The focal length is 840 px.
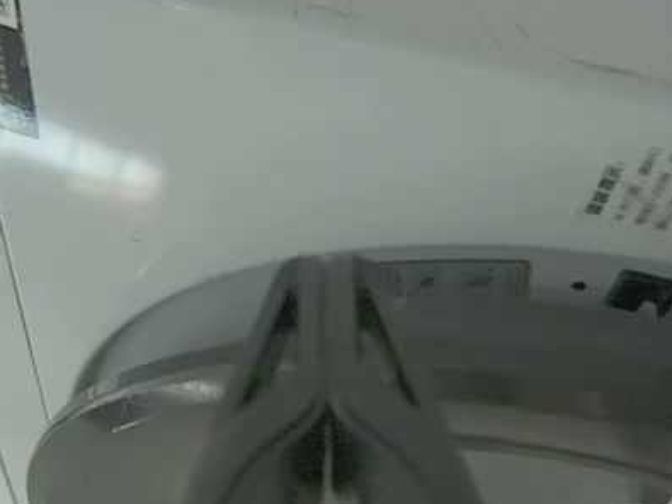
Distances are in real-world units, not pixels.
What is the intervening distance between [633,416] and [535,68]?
102 millimetres

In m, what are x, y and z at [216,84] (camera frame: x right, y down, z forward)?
(-0.036, -0.051, 0.250)

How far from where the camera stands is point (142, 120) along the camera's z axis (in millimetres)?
267

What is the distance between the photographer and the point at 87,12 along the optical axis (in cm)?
24.1

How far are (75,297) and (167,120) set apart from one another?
115 mm

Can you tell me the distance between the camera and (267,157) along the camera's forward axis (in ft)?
0.88

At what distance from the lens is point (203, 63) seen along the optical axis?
0.25 metres

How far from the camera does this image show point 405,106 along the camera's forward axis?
0.24 m

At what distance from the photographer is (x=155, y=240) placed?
0.31m

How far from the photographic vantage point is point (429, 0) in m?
0.23

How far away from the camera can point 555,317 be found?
0.26 metres

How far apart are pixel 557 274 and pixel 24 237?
0.20 m

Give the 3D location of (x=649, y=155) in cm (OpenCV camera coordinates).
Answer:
(8.9, -2.8, 24.0)

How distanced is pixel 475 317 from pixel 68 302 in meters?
0.18

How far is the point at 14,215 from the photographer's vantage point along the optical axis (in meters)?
0.32

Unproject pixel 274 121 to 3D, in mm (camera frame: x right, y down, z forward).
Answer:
(-19, -40, 256)
